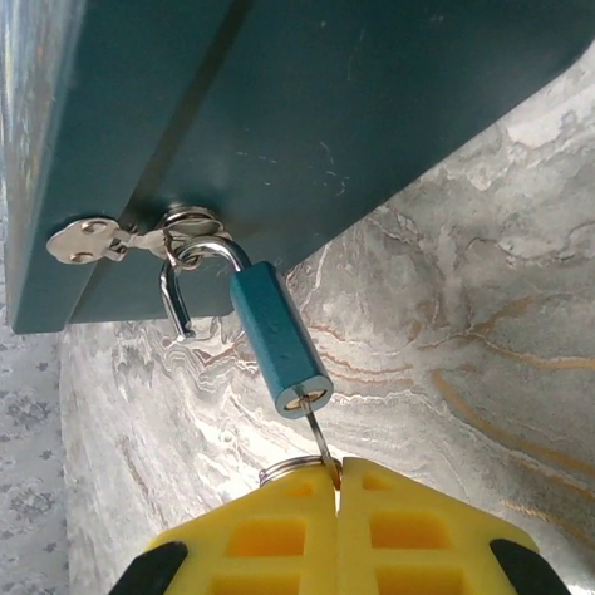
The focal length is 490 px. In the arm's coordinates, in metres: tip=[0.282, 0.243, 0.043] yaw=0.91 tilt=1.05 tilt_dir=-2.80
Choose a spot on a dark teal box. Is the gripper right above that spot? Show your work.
Dark teal box: at (343, 102)
Going straight down, the gripper lands at: (440, 461)
Error right in the picture ≈ 0.012 m (measured in the arm's xy plane; from this camera angle, the point appears left of the landing spot)
Error up in the picture ≈ 0.069 m
Picture right, in the arm's axes = (cos(yaw), sin(yaw)) = (cos(0.91), sin(0.91)) = (0.614, 0.790)
Picture up, in the arm's axes = (-sin(yaw), cos(yaw)) = (-0.790, 0.614)
Move = error right × picture right + error up × picture up = 0.012 × (0.614, 0.790) + 0.069 × (-0.790, 0.614) = (-0.047, 0.052) m
New position = tip + move = (0.282, 0.243) + (-0.047, 0.052) = (0.235, 0.295) m
Distance to move = √((-0.047)² + 0.052²) = 0.070 m
Lined up (within 0.02 m)? 0.070 ≥ 0.02, so no
